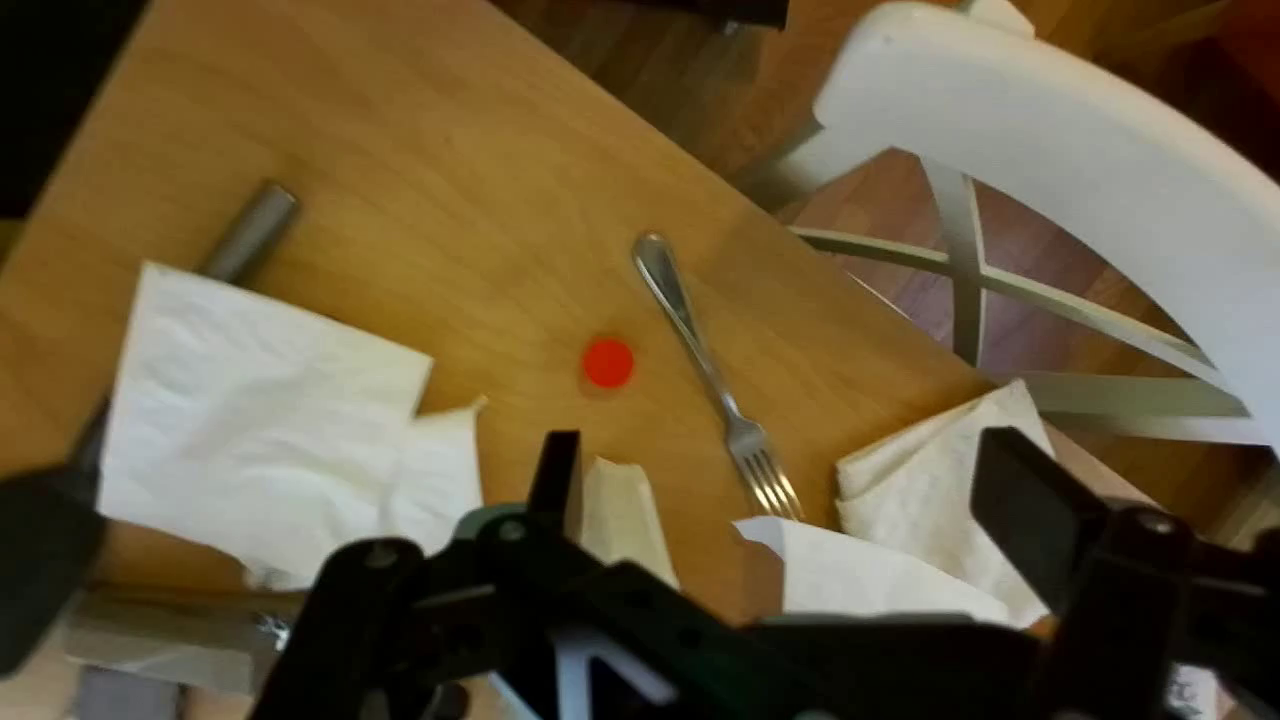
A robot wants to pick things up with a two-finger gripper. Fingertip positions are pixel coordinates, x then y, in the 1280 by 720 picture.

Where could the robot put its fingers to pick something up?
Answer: [[567, 372], [646, 349]]

